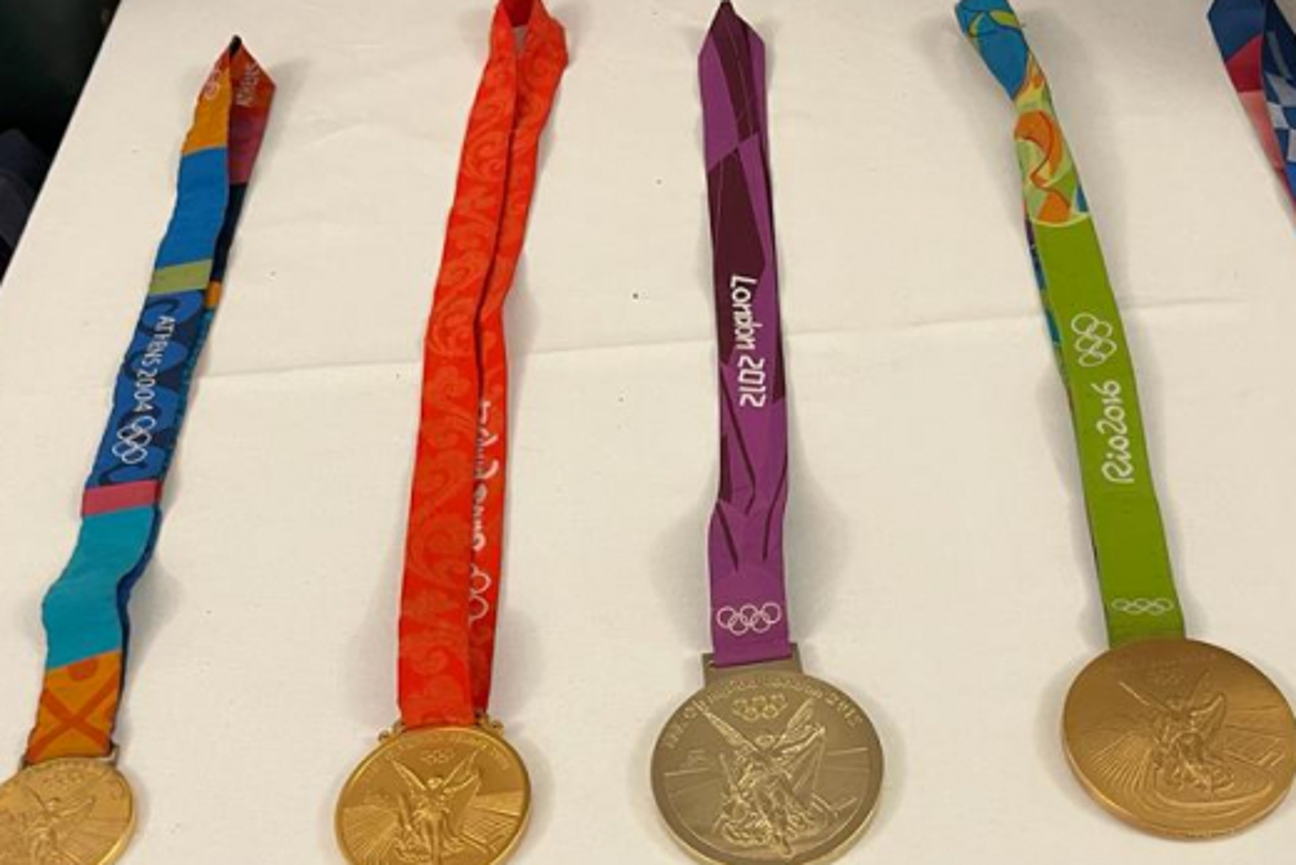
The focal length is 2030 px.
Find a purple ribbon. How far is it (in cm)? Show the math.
Location: (746, 355)
Edges: (726, 1), (756, 659)
Size in the image = √((756 − 726)² + (659 − 1)²) = 659 px
Physical size ≈ 26.2 cm
Distance = focal length × physical size / size in the image = 2030 × 26.2 / 659 = 80.7 cm
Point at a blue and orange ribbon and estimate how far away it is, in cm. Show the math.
Location: (145, 417)
Edges: (56, 756), (245, 48)
Size in the image = √((245 − 56)² + (756 − 48)²) = 733 px
Physical size ≈ 28.7 cm
Distance = focal length × physical size / size in the image = 2030 × 28.7 / 733 = 79.5 cm
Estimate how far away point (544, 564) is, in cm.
75.4
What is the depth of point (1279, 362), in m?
0.810
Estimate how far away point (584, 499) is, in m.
0.776
